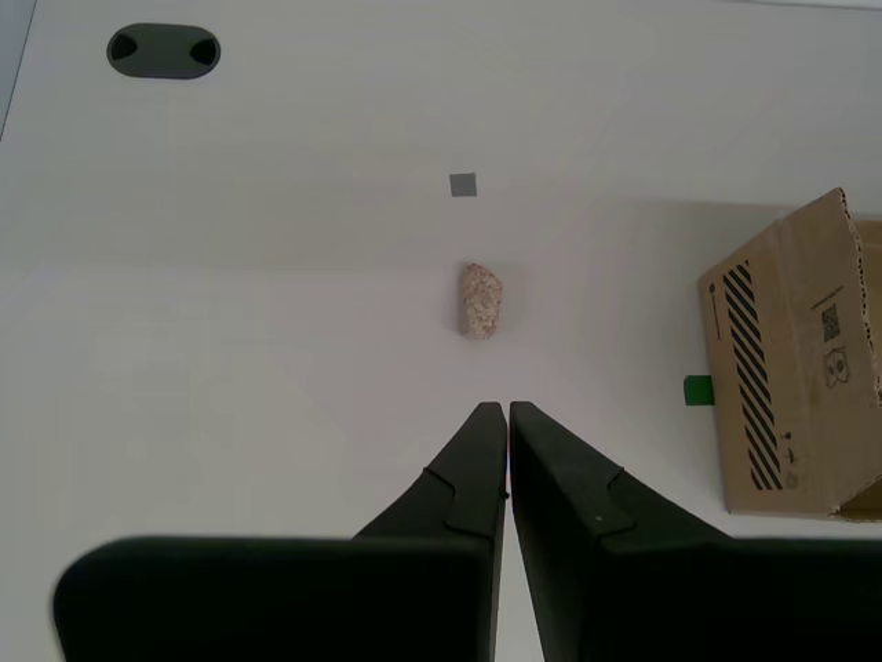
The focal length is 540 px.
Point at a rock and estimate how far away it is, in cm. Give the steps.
Pixel: (483, 288)
Endpoints: (482, 266), (482, 338)
Apparent size = 338 - 266 = 72 px
Actual size: about 5.8 cm
Distance from the camera = focal length * actual size / apparent size = 540 * 5.8 / 72 = 43.5 cm
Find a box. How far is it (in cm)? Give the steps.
Pixel: (791, 306)
Endpoints: (791, 214), (791, 513)
Apparent size = 513 - 214 = 299 px
Actual size: about 19.1 cm
Distance from the camera = focal length * actual size / apparent size = 540 * 19.1 / 299 = 34.5 cm
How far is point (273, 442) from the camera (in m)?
0.406
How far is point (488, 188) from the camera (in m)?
0.473
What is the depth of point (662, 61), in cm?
52.2
